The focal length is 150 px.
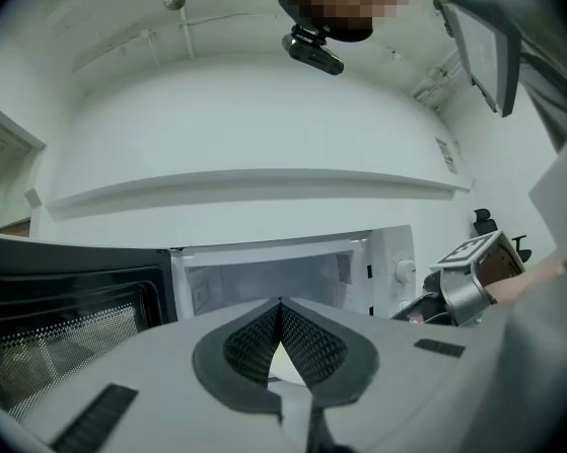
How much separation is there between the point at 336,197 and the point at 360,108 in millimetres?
940

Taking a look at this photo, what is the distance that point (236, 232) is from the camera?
3.043 ft

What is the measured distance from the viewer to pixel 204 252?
0.205 meters

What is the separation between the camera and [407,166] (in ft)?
3.702

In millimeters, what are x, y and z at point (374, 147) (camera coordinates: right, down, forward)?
(754, -646, 1076)

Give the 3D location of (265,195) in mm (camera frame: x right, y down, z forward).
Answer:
(-121, -210, 998)

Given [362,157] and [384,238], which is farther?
[362,157]

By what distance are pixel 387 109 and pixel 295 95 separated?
42.77 inches

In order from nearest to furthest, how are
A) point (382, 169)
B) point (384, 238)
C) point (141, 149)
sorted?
point (384, 238) → point (141, 149) → point (382, 169)

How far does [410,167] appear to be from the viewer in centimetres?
113.8

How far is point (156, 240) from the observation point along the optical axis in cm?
81.7

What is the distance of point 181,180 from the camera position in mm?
841

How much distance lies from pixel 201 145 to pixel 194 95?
54.5 cm

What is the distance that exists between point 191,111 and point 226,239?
3.163ft

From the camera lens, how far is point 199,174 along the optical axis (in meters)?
0.819

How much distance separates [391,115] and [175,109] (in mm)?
2025

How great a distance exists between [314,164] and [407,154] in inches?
41.38

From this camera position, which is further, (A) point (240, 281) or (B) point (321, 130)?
(B) point (321, 130)

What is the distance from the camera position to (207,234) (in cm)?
89.0

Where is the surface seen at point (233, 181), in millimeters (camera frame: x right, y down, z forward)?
(-331, -299, 968)

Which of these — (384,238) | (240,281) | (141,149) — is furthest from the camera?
(141,149)

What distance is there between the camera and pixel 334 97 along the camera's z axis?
1097mm

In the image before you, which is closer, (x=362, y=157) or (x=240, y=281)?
(x=240, y=281)
